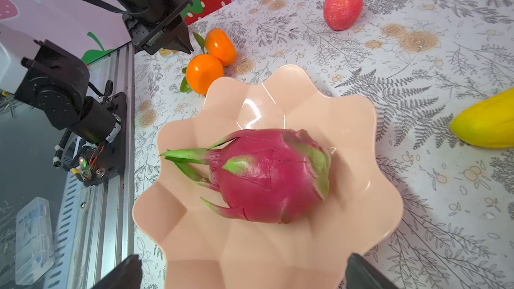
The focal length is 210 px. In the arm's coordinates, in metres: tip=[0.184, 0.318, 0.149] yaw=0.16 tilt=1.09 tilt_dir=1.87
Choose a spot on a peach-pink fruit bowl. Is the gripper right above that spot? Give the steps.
Peach-pink fruit bowl: pixel (271, 273)
Going straight down, the gripper lands at: (272, 282)
Gap right in the image ≈ -0.003 m
Gap up in the image ≈ 0.008 m
Image right, in the arm's axes = (cos(yaw), sin(yaw)) = (cos(0.16), sin(0.16)) = (0.987, 0.159)
Image up, in the arm's axes = (-sin(yaw), cos(yaw)) = (-0.159, 0.987)
Move = gap right · image right + gap up · image up = -0.003 · (0.987, 0.159) + 0.008 · (-0.159, 0.987) = (-0.004, 0.007) m
Goal = tip + move = (0.184, 0.318) + (-0.004, 0.007) = (0.180, 0.325) m
Length of the move = √((-0.004)² + 0.007²) = 0.008 m
Lined up (within 0.02 m)? 0.008 < 0.02, so yes
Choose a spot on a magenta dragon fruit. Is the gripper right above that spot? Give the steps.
Magenta dragon fruit: pixel (268, 176)
Going straight down, the gripper lands at: (272, 282)
Gap right in the image ≈ 0.009 m
Gap up in the image ≈ 0.066 m
Image right, in the arm's axes = (cos(yaw), sin(yaw)) = (cos(0.16), sin(0.16)) = (0.987, 0.159)
Image up, in the arm's axes = (-sin(yaw), cos(yaw)) = (-0.159, 0.987)
Move = gap right · image right + gap up · image up = 0.009 · (0.987, 0.159) + 0.066 · (-0.159, 0.987) = (-0.002, 0.067) m
Goal = tip + move = (0.184, 0.318) + (-0.002, 0.067) = (0.182, 0.385) m
Length of the move = √((-0.002)² + 0.067²) = 0.067 m
Lined up (within 0.02 m)? 0.067 ≥ 0.02, so no
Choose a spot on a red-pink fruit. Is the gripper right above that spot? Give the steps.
Red-pink fruit: pixel (342, 7)
Going straight down, the gripper lands at: (272, 282)
Gap right in the image ≈ 0.140 m
Gap up in the image ≈ 0.336 m
Image right, in the arm's axes = (cos(yaw), sin(yaw)) = (cos(0.16), sin(0.16)) = (0.987, 0.159)
Image up, in the arm's axes = (-sin(yaw), cos(yaw)) = (-0.159, 0.987)
Move = gap right · image right + gap up · image up = 0.140 · (0.987, 0.159) + 0.336 · (-0.159, 0.987) = (0.085, 0.354) m
Goal = tip + move = (0.184, 0.318) + (0.085, 0.354) = (0.269, 0.672) m
Length of the move = √(0.085² + 0.354²) = 0.364 m
Lined up (within 0.02 m)? 0.364 ≥ 0.02, so no
